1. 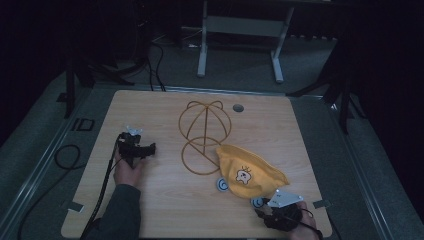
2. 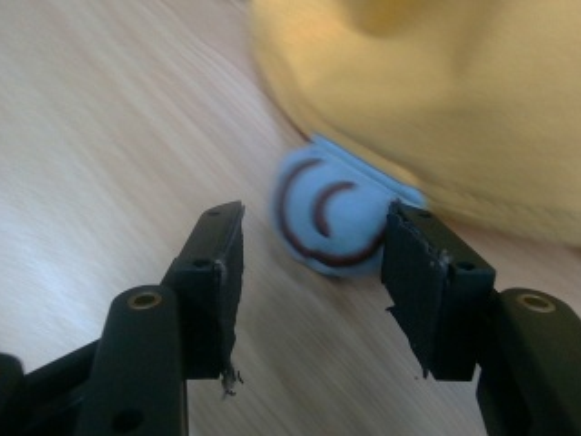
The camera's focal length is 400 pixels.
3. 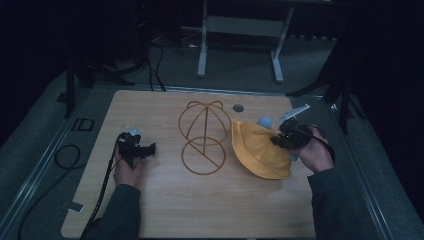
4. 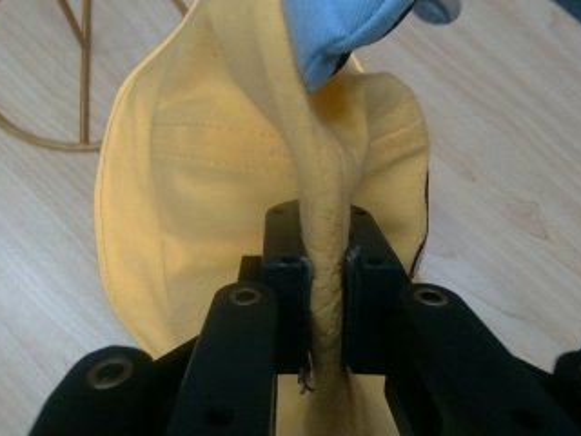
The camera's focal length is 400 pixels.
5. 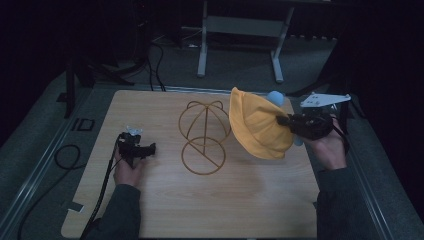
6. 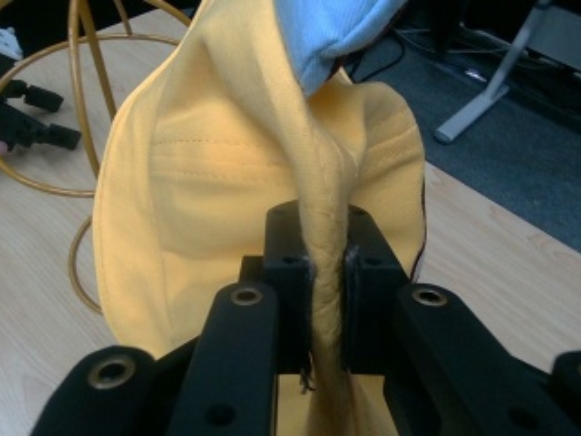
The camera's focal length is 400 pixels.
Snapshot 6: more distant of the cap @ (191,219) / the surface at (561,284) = The surface at (561,284)
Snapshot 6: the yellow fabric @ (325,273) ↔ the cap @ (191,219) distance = 0.067m
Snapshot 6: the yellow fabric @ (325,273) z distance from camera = 0.085m
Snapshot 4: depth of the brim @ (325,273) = 0.085m
